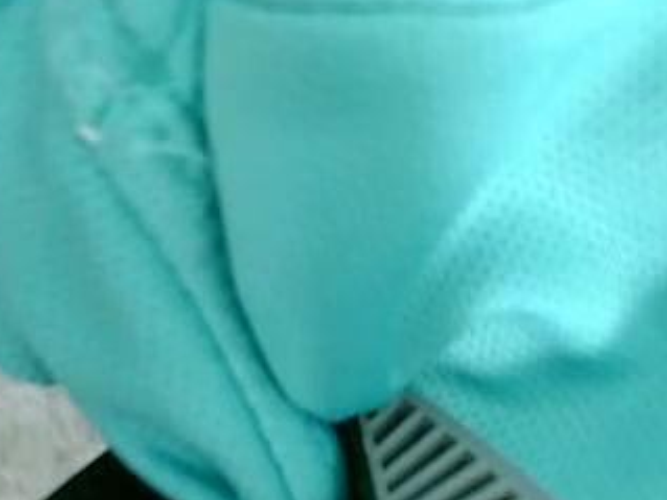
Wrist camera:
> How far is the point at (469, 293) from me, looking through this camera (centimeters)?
About 10.7 cm from the camera.
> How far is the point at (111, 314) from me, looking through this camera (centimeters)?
About 9.8 cm from the camera.
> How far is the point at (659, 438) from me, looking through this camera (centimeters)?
About 11.7 cm from the camera.
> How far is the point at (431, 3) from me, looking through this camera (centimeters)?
About 8.7 cm from the camera.
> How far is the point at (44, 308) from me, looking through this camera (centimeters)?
About 9.8 cm from the camera.
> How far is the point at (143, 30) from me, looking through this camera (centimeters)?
About 8.8 cm from the camera.
